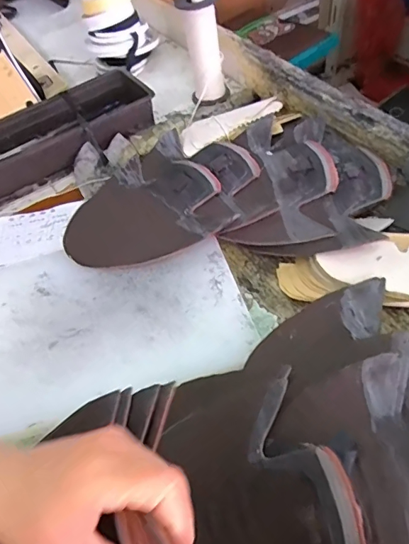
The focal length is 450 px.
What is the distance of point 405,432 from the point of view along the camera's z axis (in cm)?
30.4

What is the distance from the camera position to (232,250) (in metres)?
0.508

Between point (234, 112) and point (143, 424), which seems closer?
point (143, 424)

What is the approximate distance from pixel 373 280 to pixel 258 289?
0.112 meters

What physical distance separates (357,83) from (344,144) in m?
2.137

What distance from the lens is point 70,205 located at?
1.972 feet

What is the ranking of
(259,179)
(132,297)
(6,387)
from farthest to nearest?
(259,179) → (132,297) → (6,387)

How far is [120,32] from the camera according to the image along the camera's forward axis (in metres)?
0.786

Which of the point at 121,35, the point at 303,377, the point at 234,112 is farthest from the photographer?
the point at 121,35

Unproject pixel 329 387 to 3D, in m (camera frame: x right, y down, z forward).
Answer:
(0.093, 0.086, 0.335)

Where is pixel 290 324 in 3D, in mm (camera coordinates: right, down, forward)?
(76, 46, 402)

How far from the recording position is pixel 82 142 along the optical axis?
63.6cm

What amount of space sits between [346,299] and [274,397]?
0.433ft

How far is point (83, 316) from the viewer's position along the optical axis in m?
0.436

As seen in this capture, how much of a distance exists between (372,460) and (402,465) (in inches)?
0.71

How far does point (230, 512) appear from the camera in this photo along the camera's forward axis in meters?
0.291

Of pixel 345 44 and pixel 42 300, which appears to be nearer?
pixel 42 300

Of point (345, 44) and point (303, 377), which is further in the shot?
point (345, 44)

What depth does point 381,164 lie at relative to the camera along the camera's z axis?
506 millimetres

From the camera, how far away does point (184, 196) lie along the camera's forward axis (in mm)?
518

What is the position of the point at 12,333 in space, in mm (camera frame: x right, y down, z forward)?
(-184, 59, 433)

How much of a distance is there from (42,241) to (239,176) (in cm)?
25.6

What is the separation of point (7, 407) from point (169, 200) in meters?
0.273
